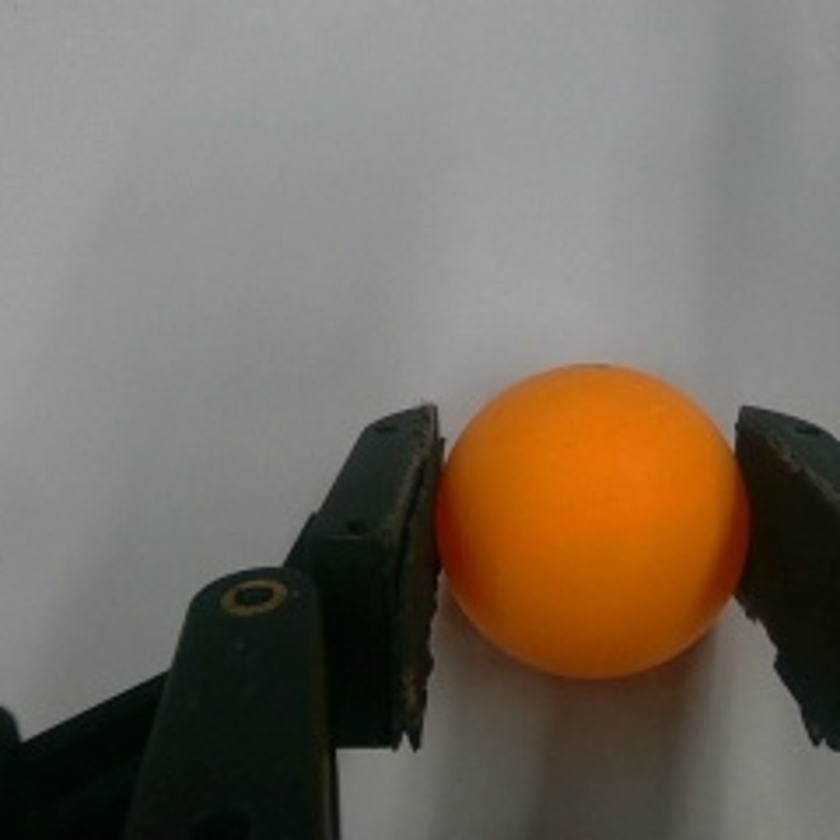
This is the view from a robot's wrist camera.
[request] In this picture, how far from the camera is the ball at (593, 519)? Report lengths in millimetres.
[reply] About 73 millimetres.
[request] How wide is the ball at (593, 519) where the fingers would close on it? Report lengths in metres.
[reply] About 0.034 metres.
